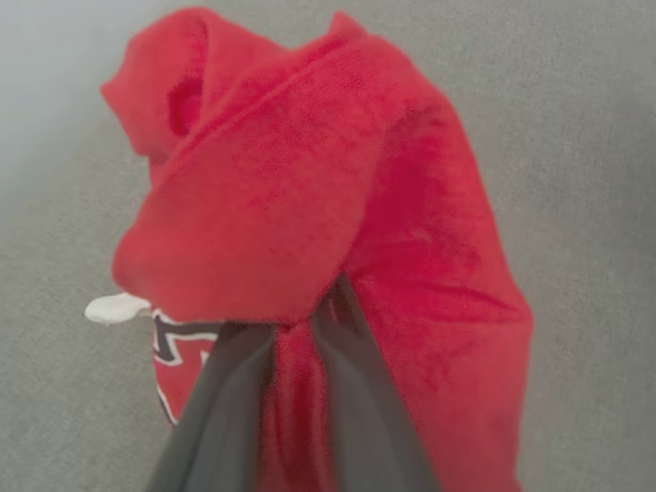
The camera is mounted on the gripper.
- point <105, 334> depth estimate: 0.27 m.
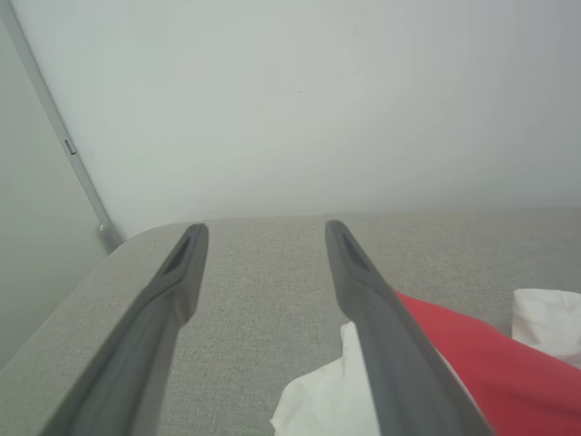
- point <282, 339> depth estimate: 0.28 m.
